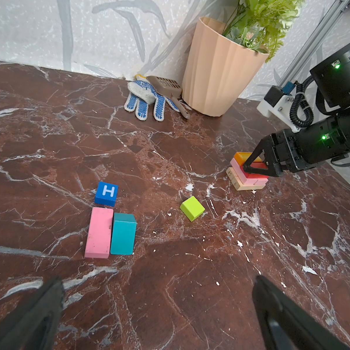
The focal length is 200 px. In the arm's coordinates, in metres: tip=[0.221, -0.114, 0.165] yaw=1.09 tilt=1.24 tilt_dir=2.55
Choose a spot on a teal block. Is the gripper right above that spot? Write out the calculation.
Teal block: at (122, 234)
Where the gripper would land: (109, 335)
Offset right in the picture ≈ -0.002 m
Offset up in the picture ≈ 0.098 m
Picture right, in the arm's axes = (cos(yaw), sin(yaw)) = (cos(1.09), sin(1.09)) = (0.462, 0.887)
Picture up, in the arm's axes = (-sin(yaw), cos(yaw)) = (-0.887, 0.462)
Move = offset right × picture right + offset up × picture up = -0.002 × (0.462, 0.887) + 0.098 × (-0.887, 0.462) = (-0.088, 0.044) m
Goal = tip + move = (0.221, -0.114) + (-0.088, 0.044) = (0.133, -0.070) m
Distance to move = √((-0.088)² + 0.044²) = 0.098 m
Lined up (within 0.02 m)? 0.098 ≥ 0.02, so no
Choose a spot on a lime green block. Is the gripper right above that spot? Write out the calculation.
Lime green block: at (192, 207)
Where the gripper would land: (109, 335)
Offset right in the picture ≈ 0.110 m
Offset up in the picture ≈ 0.160 m
Picture right, in the arm's axes = (cos(yaw), sin(yaw)) = (cos(1.09), sin(1.09)) = (0.462, 0.887)
Picture up, in the arm's axes = (-sin(yaw), cos(yaw)) = (-0.887, 0.462)
Move = offset right × picture right + offset up × picture up = 0.110 × (0.462, 0.887) + 0.160 × (-0.887, 0.462) = (-0.091, 0.171) m
Goal = tip + move = (0.221, -0.114) + (-0.091, 0.171) = (0.130, 0.057) m
Distance to move = √((-0.091)² + 0.171²) = 0.194 m
Lined up (within 0.02 m)? 0.194 ≥ 0.02, so no
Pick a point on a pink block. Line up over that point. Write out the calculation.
Pink block: at (98, 232)
Where the gripper would land: (109, 335)
Offset right in the picture ≈ -0.031 m
Offset up in the picture ≈ 0.099 m
Picture right, in the arm's axes = (cos(yaw), sin(yaw)) = (cos(1.09), sin(1.09)) = (0.462, 0.887)
Picture up, in the arm's axes = (-sin(yaw), cos(yaw)) = (-0.887, 0.462)
Move = offset right × picture right + offset up × picture up = -0.031 × (0.462, 0.887) + 0.099 × (-0.887, 0.462) = (-0.102, 0.018) m
Goal = tip + move = (0.221, -0.114) + (-0.102, 0.018) = (0.119, -0.096) m
Distance to move = √((-0.102)² + 0.018²) = 0.104 m
Lined up already (within 0.02 m)? 0.104 ≥ 0.02, so no
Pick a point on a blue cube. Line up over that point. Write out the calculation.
Blue cube: at (106, 193)
Where the gripper would land: (109, 335)
Offset right in the picture ≈ -0.031 m
Offset up in the picture ≈ 0.157 m
Picture right, in the arm's axes = (cos(yaw), sin(yaw)) = (cos(1.09), sin(1.09)) = (0.462, 0.887)
Picture up, in the arm's axes = (-sin(yaw), cos(yaw)) = (-0.887, 0.462)
Move = offset right × picture right + offset up × picture up = -0.031 × (0.462, 0.887) + 0.157 × (-0.887, 0.462) = (-0.154, 0.045) m
Goal = tip + move = (0.221, -0.114) + (-0.154, 0.045) = (0.067, -0.069) m
Distance to move = √((-0.154)² + 0.045²) = 0.160 m
Lined up already (within 0.02 m)? 0.160 ≥ 0.02, so no
